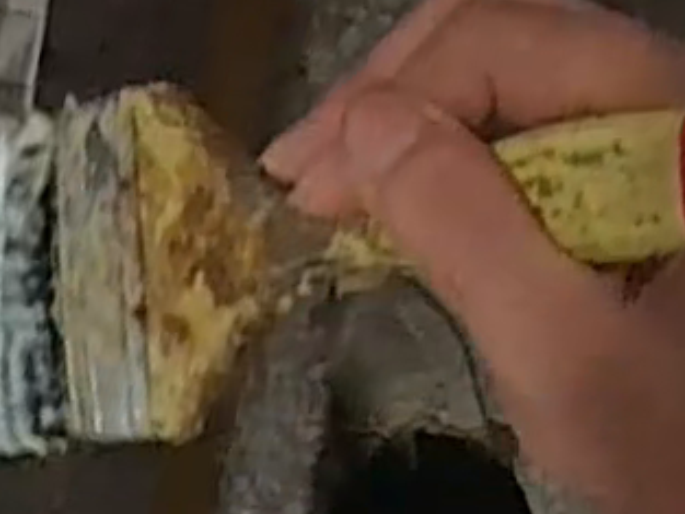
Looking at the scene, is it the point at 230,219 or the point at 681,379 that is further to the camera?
the point at 230,219

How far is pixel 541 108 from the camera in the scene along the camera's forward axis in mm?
233

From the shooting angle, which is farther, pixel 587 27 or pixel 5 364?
pixel 5 364

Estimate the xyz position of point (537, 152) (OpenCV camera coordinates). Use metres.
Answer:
(0.032, -0.017, 0.232)

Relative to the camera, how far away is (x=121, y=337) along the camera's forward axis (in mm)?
289

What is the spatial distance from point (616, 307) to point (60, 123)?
13.5cm

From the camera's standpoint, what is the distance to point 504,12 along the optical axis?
0.23m

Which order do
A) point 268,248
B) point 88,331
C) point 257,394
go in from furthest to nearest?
point 257,394 → point 88,331 → point 268,248

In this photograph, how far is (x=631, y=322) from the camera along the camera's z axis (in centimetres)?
22.9

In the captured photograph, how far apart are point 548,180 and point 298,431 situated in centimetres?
89.2

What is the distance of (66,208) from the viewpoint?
0.30 meters

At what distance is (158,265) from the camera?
28.4cm

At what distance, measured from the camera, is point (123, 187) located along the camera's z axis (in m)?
0.29

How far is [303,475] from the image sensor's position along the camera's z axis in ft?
3.64

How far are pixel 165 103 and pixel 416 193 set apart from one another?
81 mm

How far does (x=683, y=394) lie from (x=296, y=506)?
2.945 feet

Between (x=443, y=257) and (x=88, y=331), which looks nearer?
(x=443, y=257)

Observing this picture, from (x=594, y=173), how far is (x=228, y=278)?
0.263 ft

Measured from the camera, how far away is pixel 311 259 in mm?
260

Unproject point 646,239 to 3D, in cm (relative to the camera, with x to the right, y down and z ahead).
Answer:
(4.8, -0.3, 22.0)

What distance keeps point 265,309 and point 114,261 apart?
40 mm

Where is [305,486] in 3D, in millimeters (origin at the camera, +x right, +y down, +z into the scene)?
(-29, 180, 1109)

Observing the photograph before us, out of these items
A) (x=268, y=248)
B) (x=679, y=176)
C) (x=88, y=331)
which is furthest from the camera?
(x=88, y=331)
